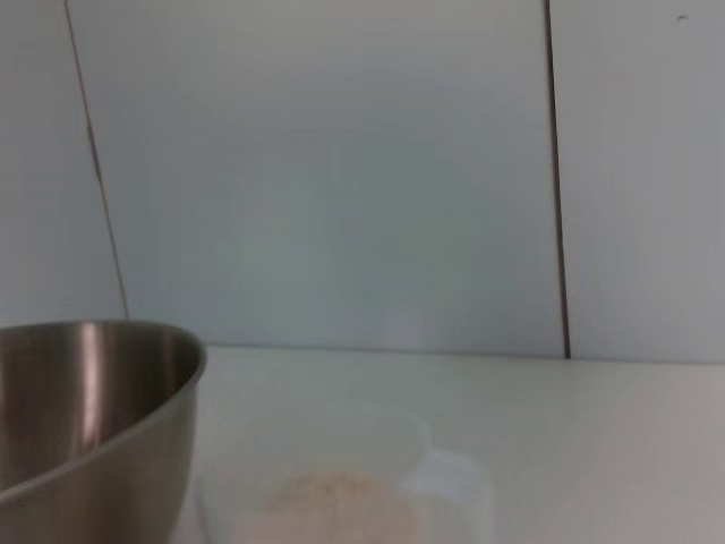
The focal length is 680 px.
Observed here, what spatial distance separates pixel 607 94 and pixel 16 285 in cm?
59.1

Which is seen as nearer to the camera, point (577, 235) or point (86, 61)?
point (577, 235)

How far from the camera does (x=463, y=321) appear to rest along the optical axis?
52.5cm

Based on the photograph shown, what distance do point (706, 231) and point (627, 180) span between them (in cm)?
5.8

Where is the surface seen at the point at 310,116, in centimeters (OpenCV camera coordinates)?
(-4.6, -12.1, 52.9)

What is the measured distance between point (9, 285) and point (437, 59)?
1.652 feet

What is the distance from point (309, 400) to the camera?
1.560ft

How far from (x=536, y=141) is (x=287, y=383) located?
9.82 inches

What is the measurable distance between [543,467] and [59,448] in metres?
0.241

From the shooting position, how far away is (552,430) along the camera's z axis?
394mm

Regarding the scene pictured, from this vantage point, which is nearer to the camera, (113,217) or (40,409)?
(40,409)

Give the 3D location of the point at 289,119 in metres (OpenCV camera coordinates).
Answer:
(-0.063, -0.120, 0.537)

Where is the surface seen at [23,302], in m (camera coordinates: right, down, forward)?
(-0.355, 0.029, 0.708)

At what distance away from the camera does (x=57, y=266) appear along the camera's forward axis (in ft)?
2.229

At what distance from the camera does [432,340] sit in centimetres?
54.0

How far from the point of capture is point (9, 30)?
0.624m

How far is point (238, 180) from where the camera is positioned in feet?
1.875

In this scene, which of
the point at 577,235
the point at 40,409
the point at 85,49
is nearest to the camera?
the point at 40,409

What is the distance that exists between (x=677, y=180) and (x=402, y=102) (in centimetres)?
19.2

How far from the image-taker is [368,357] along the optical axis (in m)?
0.554

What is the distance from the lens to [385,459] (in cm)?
37.9

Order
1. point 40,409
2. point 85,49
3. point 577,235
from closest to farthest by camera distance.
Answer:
point 40,409 → point 577,235 → point 85,49
